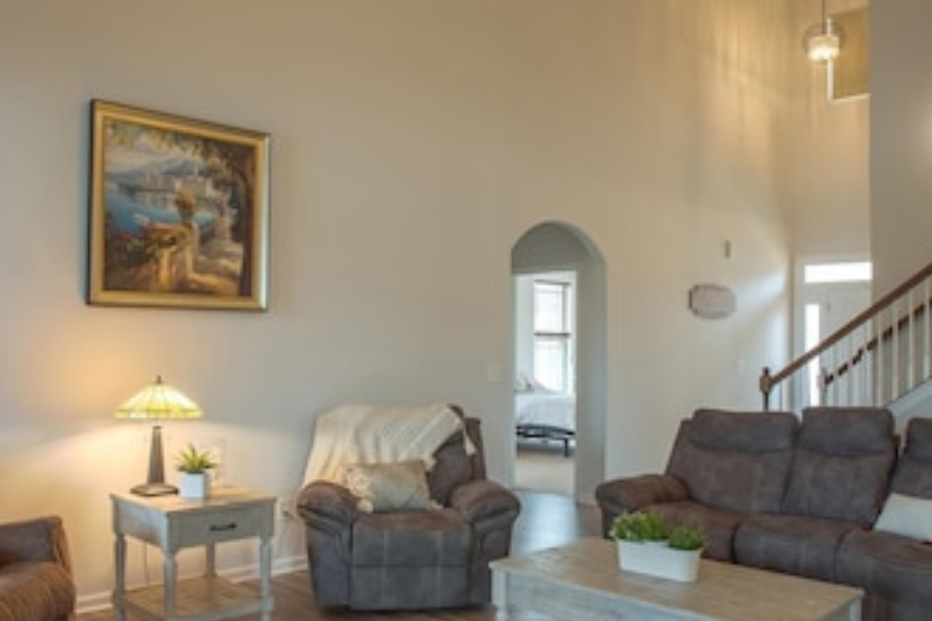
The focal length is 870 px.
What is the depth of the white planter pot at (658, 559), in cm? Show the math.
Edge pixels: (616, 550), (699, 567)
True size ≈ 32.1 cm
Size in pixels = √((699 - 616)² + (567 - 550)²) = 85 px
Distance from the camera = focal length × true size / size in pixels = 870 × 32.1 / 85 = 328.6 cm
